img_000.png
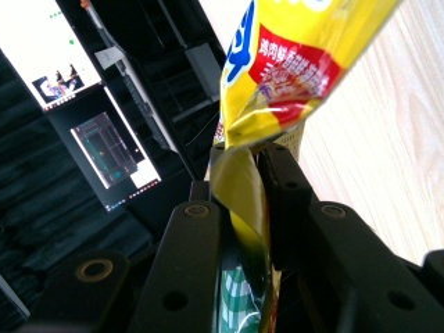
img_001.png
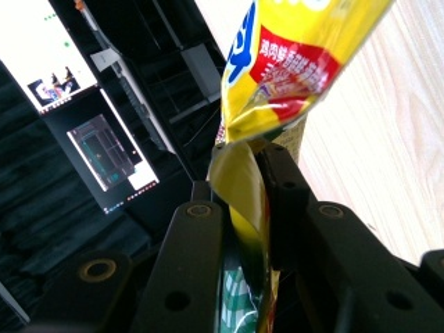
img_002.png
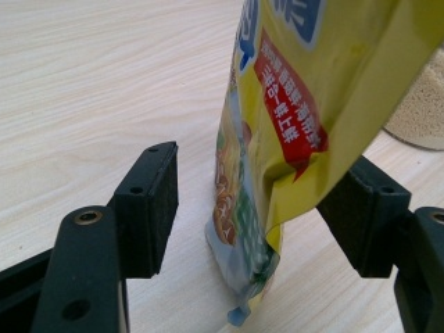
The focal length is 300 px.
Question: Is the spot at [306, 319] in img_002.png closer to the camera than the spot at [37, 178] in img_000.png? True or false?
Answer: true

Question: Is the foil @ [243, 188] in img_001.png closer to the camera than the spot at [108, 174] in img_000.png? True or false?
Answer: true

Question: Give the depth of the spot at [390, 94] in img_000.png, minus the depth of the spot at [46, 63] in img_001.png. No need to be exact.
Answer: -1.2 meters

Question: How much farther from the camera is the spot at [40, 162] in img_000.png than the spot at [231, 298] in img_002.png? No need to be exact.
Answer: 1.8 meters

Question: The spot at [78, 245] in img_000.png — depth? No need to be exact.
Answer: 2.0 meters

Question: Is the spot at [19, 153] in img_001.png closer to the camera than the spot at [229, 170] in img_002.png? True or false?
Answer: false

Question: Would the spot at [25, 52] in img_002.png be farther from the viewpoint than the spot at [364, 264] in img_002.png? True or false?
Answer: true

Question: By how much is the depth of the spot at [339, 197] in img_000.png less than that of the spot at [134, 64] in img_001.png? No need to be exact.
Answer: 0.7 meters

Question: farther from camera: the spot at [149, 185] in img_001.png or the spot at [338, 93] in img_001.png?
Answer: the spot at [149, 185] in img_001.png

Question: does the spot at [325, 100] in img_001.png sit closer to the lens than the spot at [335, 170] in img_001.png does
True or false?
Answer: true

